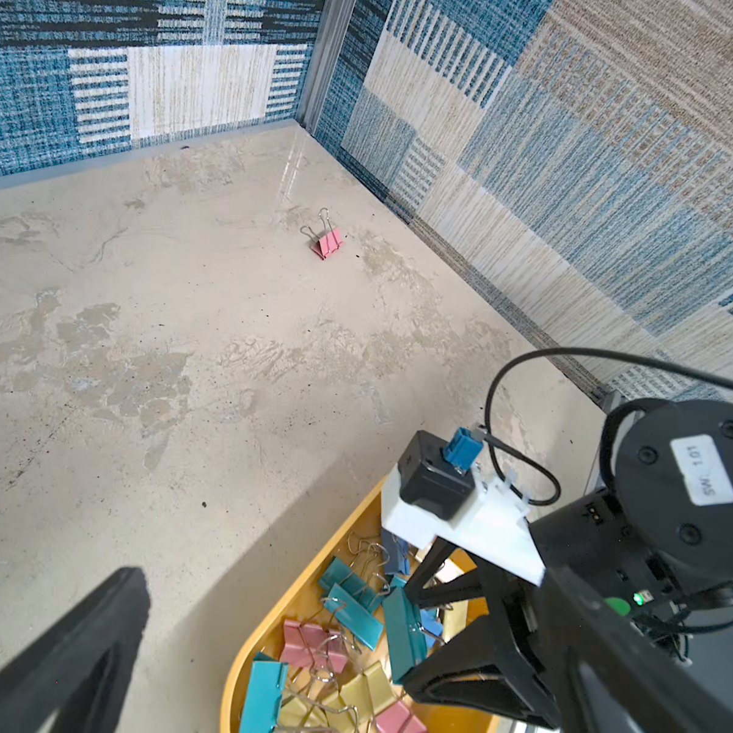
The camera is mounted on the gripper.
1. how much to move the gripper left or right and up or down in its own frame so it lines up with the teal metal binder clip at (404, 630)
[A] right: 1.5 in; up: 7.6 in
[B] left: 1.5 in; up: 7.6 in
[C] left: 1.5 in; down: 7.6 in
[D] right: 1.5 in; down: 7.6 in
[D] right: 1.5 in; down: 7.6 in
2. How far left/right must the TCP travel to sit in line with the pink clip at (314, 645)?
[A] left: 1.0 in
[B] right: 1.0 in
[A] left: 1.0 in
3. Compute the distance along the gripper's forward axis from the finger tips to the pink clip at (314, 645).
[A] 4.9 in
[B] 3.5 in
[A] 4.9 in
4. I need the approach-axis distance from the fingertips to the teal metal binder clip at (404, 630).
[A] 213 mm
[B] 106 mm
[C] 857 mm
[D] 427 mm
[B] 106 mm
